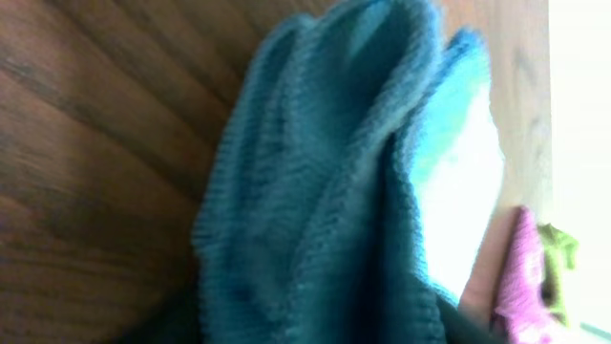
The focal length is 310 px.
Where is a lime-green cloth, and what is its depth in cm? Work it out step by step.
Location: (560, 245)
Edges: (558, 229), (564, 324)
Span in pixels = √((564 − 558)² + (324 − 229)²) = 95 px
Real span ≈ 13.0 cm
Distance = focal length × real span / span in pixels = 310 × 13.0 / 95 = 42.4 cm
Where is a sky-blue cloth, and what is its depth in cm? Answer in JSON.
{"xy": [355, 184], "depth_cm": 6.7}
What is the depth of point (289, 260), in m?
0.070
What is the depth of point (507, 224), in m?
0.363
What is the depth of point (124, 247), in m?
0.074
